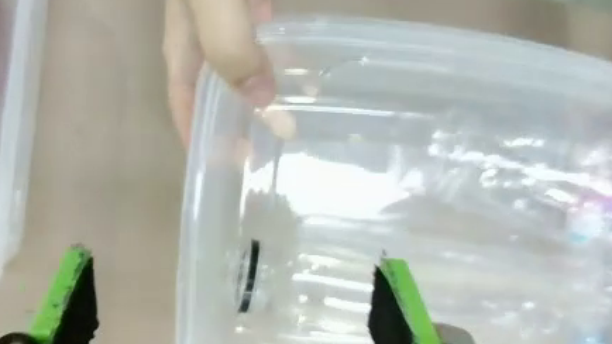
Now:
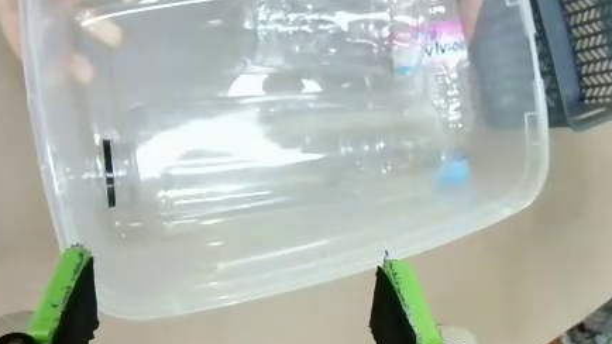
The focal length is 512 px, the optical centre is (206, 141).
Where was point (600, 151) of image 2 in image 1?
out of view
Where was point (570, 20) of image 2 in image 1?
out of view
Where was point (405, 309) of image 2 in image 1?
on the gripper
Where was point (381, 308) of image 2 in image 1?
on the gripper
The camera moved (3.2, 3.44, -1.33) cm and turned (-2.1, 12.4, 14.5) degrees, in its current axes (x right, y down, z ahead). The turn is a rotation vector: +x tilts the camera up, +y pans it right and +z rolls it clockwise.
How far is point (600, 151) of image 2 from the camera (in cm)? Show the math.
Same point in image 1: out of view, so can't triangulate
Estimated depth ~ 52.5 cm
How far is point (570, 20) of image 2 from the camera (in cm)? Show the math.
Same point in image 1: out of view, so can't triangulate
Estimated depth ~ 52.7 cm
